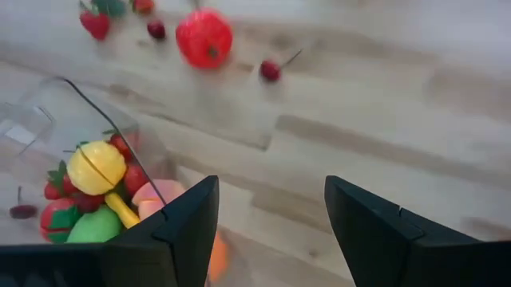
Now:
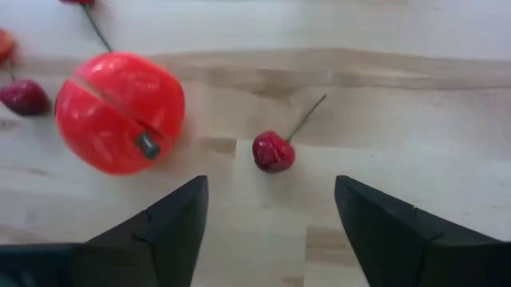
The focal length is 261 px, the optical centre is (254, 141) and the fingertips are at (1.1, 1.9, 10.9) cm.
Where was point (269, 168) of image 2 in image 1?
[267, 80]
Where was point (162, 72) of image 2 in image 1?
[223, 23]
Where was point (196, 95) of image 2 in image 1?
[239, 41]
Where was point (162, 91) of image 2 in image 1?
[222, 30]
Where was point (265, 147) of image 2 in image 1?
[266, 66]
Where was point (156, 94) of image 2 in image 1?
[220, 31]
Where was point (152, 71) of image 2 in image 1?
[219, 21]
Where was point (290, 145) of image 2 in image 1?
[281, 69]
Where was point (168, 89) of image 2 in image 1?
[225, 30]
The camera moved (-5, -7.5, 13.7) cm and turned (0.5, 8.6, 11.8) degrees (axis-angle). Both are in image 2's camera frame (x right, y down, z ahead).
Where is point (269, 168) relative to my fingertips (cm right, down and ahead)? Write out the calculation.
Same point in image 1: (267, 80)
Lens distortion: small
Corrected for the turn = (267, 80) rotated by (-0.5, -8.6, -11.8) degrees = (215, 85)
Shift in y = 85 − 168 = -83 px
Pixels from centre = 85 − 141 = -56 px
Depth = (focal length × move down − pixels from centre × move ahead) ÷ shift = (261 × (-7.5) − (-56) × 13.7) ÷ (-83) = (-1957.5 − (-767.2)) ÷ (-83) = -1190.3 ÷ (-83) = 14.3 cm
Right of the camera = (x − centre x) × depth ÷ focal length = (269 − 254) × 14.3 ÷ 261 = 0.8 cm
Down from the camera = (y − centre y) × depth ÷ focal length = (168 − 141) × 14.3 ÷ 261 = 1.5 cm
Offset = (right, down, depth) − fingertips = (0.8, 1.5, 14.3) − (1.1, 1.9, 10.9) = (-0.3, -0.4, 3.4) cm
Would closing now pinch that exact spot? no
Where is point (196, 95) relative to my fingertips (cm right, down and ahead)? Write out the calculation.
Same point in image 1: (239, 41)
Lens distortion: small
Corrected for the turn = (239, 41) rotated by (-0.5, -8.6, -11.8) degrees = (179, 50)
Shift in y = 50 − 95 = -45 px
Pixels from centre = 50 − 141 = -91 px
Depth = (focal length × move down − pixels from centre × move ahead) ÷ shift = (261 × (-7.5) − (-91) × 13.7) ÷ (-45) = (-1957.5 − (-1246.7)) ÷ (-45) = -710.8 ÷ (-45) = 15.8 cm
Right of the camera = (x − centre x) × depth ÷ focal length = (196 − 254) × 15.8 ÷ 261 = -3.5 cm
Down from the camera = (y − centre y) × depth ÷ focal length = (95 − 141) × 15.8 ÷ 261 = -2.8 cm
Offset = (right, down, depth) − fingertips = (-3.5, -2.8, 15.8) − (1.1, 1.9, 10.9) = (-4.6, -4.7, 4.9) cm
Would closing now pinch that exact spot? no
